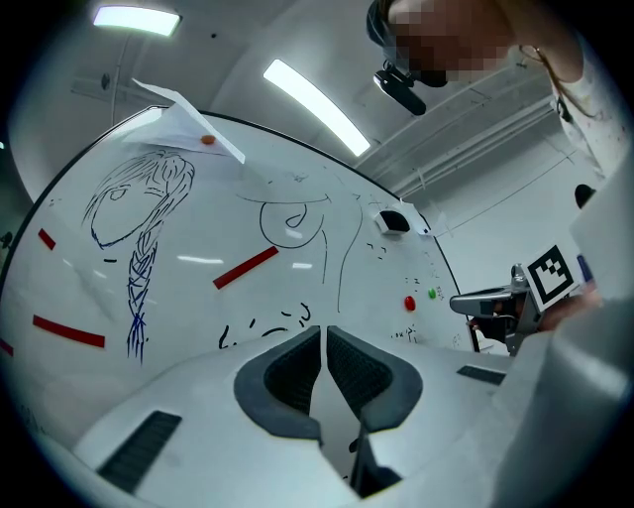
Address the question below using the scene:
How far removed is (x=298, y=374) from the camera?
74 mm

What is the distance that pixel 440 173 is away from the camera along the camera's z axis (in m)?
1.772

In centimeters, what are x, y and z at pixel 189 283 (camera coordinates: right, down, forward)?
(-12.1, 2.8, 11.3)

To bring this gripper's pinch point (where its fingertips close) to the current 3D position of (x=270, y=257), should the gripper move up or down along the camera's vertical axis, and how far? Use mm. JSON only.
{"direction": "up", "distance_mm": 48}

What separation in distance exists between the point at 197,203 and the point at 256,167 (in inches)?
5.19

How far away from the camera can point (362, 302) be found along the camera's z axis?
8.09 inches

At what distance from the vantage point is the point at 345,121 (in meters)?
1.135

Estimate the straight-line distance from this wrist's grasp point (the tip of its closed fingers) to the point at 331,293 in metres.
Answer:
0.078

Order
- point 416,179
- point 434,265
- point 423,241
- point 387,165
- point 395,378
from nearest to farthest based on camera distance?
point 395,378, point 434,265, point 423,241, point 416,179, point 387,165

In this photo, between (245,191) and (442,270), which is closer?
(245,191)

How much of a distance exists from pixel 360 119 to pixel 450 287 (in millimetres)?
2220

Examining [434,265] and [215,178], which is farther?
[434,265]

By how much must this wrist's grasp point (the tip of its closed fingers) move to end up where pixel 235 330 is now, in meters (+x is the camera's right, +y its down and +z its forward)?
(-0.083, 0.017, 0.006)

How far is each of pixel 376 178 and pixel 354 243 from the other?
8.374ft

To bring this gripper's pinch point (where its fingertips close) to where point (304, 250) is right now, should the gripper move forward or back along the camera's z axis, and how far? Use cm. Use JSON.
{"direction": "forward", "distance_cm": 9.1}

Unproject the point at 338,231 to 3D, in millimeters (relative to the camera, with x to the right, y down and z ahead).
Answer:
(34, -37, 258)

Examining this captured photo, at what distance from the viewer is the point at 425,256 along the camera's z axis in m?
0.437

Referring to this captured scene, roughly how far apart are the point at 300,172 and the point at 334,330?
12.13 inches

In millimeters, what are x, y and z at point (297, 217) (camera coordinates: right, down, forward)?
(-33, -54, 224)

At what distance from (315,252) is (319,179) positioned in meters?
0.203

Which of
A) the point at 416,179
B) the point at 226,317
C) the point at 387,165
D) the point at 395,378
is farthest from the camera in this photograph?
the point at 387,165

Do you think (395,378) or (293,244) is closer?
(395,378)

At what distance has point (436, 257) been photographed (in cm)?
50.6

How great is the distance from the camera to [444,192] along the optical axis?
1952 mm

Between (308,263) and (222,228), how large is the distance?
0.114m

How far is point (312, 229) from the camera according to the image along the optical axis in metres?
0.228

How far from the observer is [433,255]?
0.496 m
